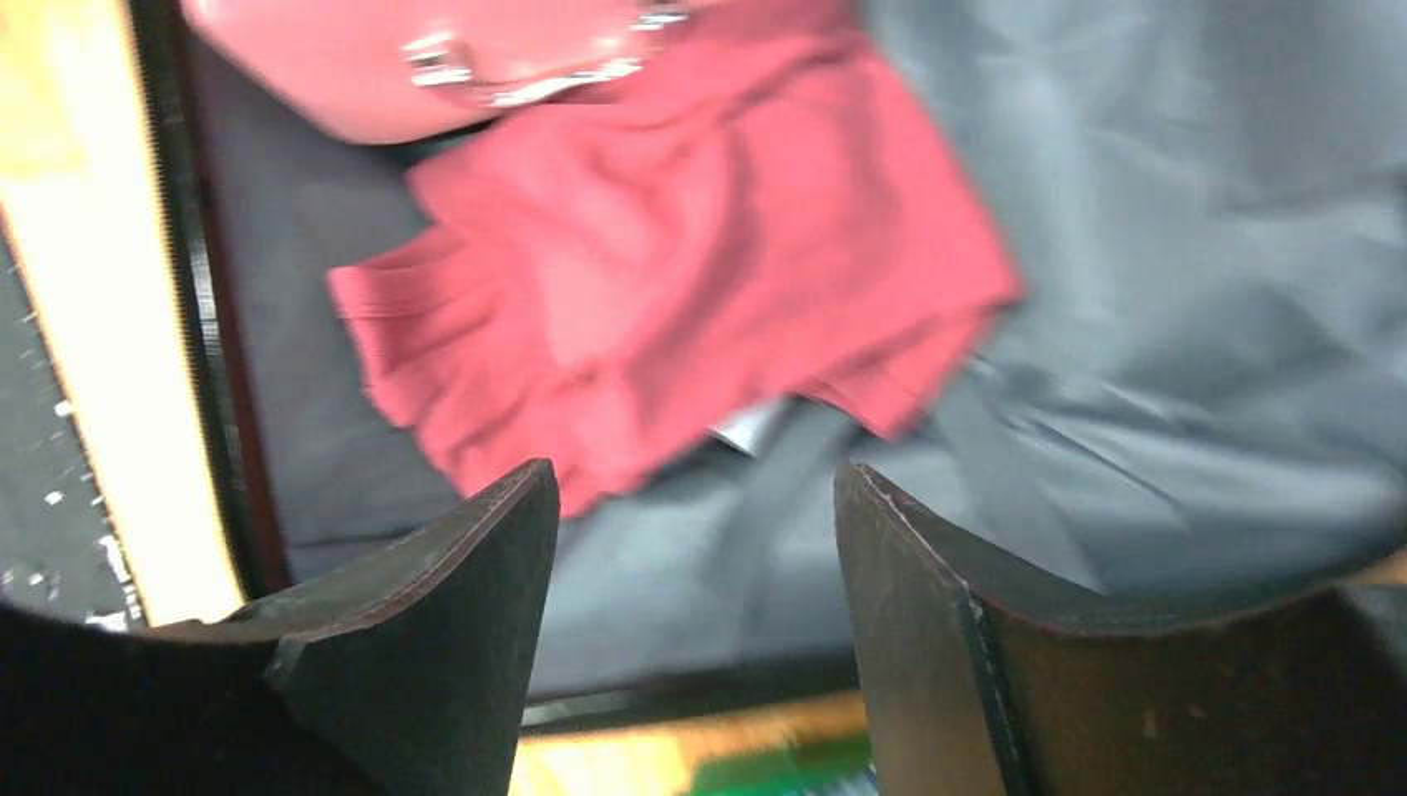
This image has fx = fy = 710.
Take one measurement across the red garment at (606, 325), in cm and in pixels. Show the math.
Real size ≈ 25.0 cm
Opposite edges: (413, 429), (944, 146)
Apparent size = sqrt((944 - 413)^2 + (429 - 146)^2) = 602 px
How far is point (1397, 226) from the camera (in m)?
0.235
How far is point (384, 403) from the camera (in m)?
0.281
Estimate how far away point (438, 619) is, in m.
0.083
